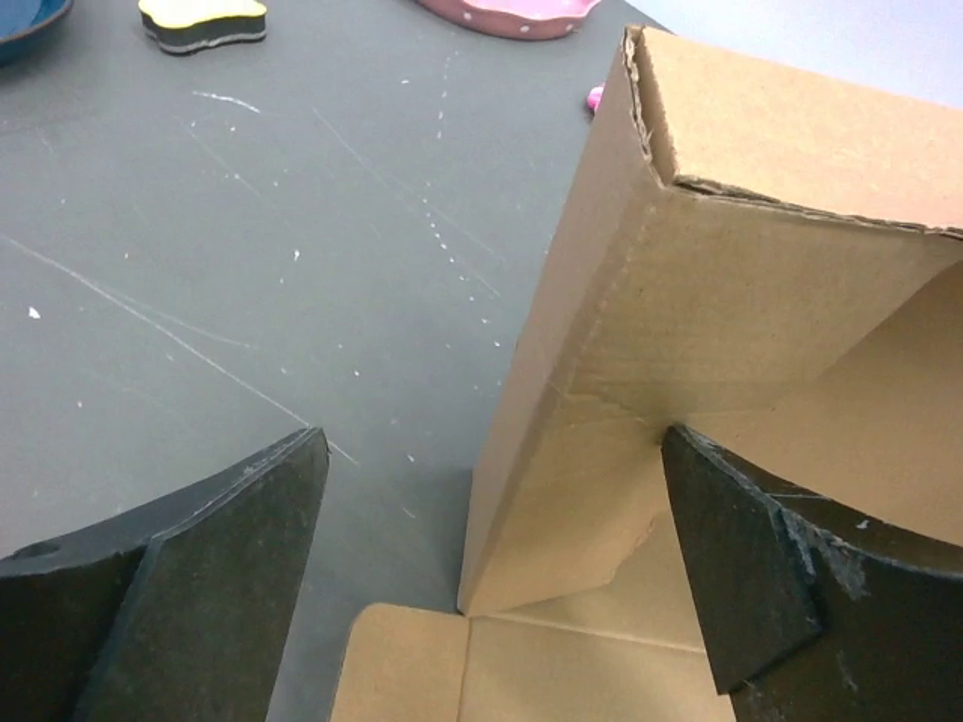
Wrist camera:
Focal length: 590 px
Give the distance from the end effector fingertips to the box at (750, 285).
(a) 3 inches
(b) 5 inches
(a)
